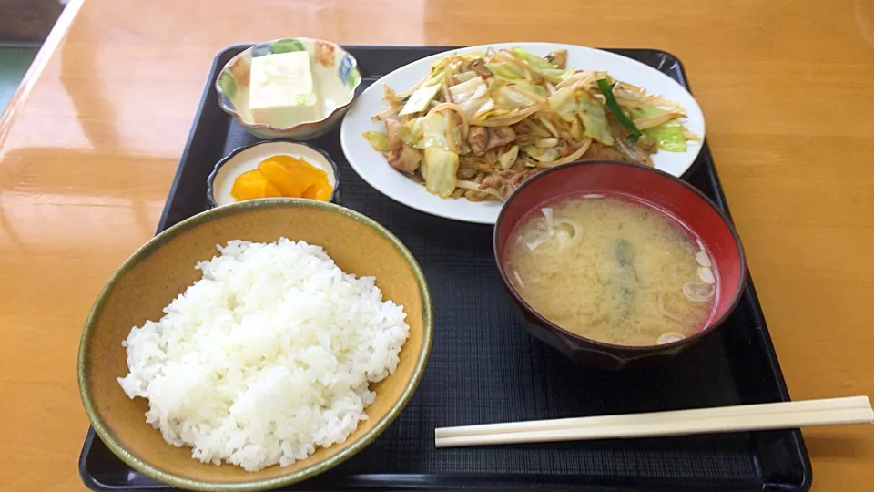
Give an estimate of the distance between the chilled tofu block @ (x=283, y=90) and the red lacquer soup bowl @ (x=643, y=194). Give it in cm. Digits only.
25.3
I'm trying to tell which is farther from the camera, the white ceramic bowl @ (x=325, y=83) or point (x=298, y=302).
white ceramic bowl @ (x=325, y=83)
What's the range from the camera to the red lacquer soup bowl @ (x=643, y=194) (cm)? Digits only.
41.5
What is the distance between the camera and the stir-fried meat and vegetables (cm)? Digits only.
47.7
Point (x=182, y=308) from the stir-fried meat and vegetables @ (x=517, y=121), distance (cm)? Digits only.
24.0
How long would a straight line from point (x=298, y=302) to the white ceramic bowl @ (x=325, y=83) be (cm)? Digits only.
22.0
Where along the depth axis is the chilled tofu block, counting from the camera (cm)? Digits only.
50.1
